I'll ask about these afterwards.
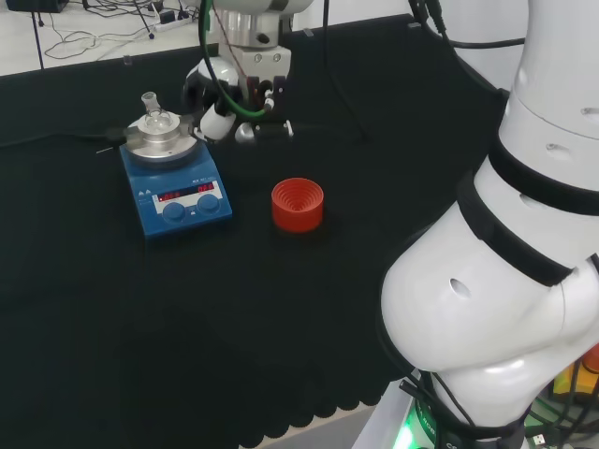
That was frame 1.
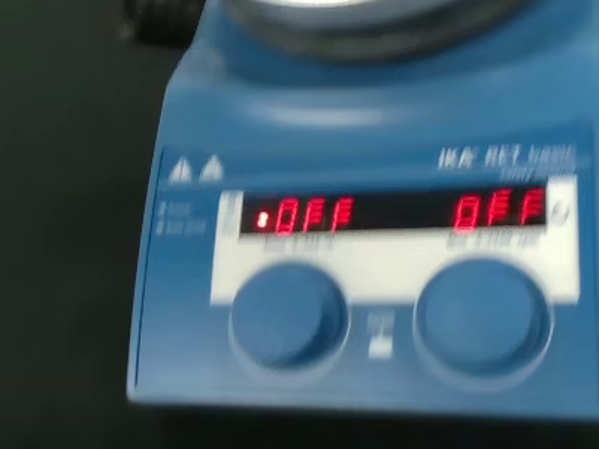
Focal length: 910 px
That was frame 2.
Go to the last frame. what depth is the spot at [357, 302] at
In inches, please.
I'd estimate 11.3 in.
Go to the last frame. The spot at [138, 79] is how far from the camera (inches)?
I'd say 17.5 in.
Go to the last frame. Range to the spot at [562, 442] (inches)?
It's roughly 11.1 in from the lens.
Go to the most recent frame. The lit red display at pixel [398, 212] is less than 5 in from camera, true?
no
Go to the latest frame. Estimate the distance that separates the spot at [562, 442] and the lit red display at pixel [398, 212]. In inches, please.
Looks like 3.5 in.
